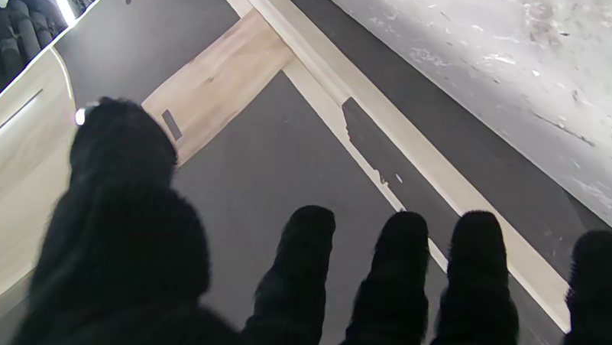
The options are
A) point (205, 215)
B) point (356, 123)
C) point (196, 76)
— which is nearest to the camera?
point (356, 123)

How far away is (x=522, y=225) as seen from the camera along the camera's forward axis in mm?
488

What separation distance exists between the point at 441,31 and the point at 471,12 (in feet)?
0.305

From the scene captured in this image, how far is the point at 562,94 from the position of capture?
1.010 feet

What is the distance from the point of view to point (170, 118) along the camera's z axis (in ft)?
2.726

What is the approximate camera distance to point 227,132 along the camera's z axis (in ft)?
2.474

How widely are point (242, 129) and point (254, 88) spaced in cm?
8.2

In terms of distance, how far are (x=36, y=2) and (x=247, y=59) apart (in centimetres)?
367.9

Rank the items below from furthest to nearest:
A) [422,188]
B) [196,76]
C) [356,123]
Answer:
[196,76]
[356,123]
[422,188]

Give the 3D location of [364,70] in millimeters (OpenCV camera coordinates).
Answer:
(95, -162, 657)

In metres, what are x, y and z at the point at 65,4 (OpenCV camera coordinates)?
(-2.077, -1.448, 3.663)

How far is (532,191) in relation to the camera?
1.606ft

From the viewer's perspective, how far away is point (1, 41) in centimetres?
296.1

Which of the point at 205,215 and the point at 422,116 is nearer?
the point at 422,116

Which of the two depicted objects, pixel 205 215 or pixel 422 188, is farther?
pixel 205 215

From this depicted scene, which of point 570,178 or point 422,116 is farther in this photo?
point 422,116

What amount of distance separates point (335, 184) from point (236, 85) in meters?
0.299

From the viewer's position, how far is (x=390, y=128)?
1.977ft

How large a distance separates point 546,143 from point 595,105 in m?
0.138

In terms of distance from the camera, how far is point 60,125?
0.898m

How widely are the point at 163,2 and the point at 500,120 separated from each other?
820 mm

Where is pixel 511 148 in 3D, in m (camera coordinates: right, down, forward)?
(0.259, -0.030, 0.512)

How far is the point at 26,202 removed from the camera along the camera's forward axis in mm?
845
